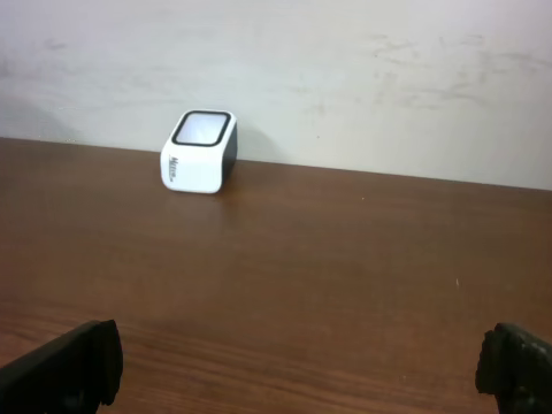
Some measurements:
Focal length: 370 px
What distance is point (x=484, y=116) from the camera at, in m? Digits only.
0.534

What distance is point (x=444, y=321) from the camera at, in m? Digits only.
0.329

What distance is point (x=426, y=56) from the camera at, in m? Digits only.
0.516

